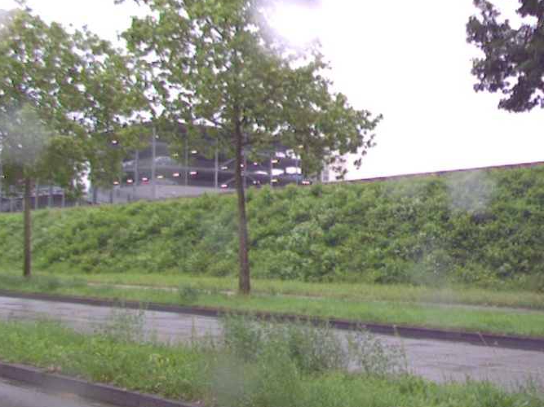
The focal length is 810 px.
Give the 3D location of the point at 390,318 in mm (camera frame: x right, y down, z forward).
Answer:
(2474, 2339, 16811)

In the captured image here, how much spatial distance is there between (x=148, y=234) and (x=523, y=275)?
3289 cm

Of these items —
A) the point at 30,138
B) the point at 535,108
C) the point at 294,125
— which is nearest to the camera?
the point at 294,125

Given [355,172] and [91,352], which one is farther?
[355,172]

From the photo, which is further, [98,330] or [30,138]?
[30,138]

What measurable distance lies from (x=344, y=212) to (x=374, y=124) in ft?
61.8

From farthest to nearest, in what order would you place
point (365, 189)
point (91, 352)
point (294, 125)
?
point (365, 189)
point (294, 125)
point (91, 352)

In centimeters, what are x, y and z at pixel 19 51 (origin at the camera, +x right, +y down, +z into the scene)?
(-976, -586, 3548)

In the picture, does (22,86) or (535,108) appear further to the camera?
(22,86)

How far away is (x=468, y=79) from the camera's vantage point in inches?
935

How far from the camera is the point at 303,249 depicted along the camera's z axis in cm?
4112

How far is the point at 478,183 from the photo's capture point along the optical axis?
3828cm

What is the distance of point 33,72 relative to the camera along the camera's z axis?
34.1 meters

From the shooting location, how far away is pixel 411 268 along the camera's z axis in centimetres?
3386

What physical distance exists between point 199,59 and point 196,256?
90.3ft

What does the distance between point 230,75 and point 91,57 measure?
16.1m

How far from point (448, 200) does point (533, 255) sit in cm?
806

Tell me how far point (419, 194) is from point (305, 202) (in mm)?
7524

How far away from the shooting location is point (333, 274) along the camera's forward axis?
123 feet

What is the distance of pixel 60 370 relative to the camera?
30.2 ft

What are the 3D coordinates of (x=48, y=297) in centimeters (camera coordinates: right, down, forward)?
(-721, 307, 2916)

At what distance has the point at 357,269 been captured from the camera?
36747mm

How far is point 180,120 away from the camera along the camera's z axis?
25646 mm
